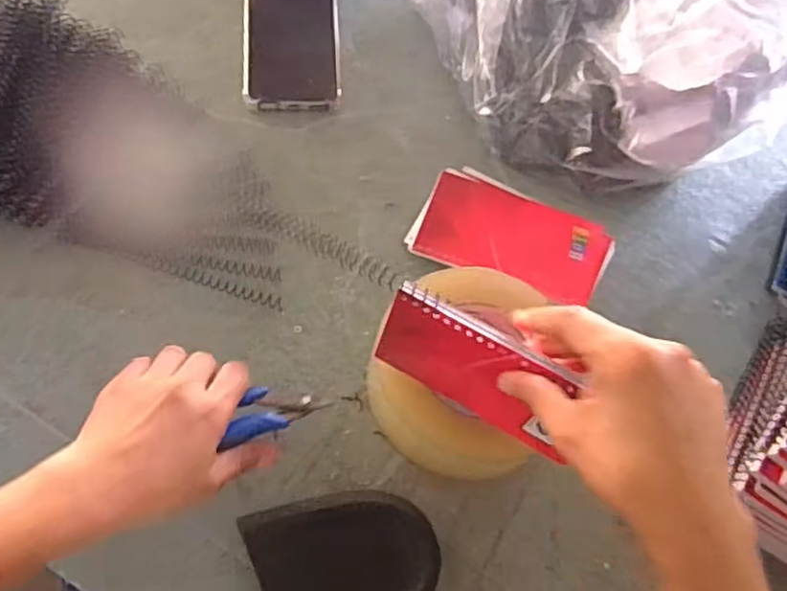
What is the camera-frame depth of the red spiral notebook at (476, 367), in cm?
37.6
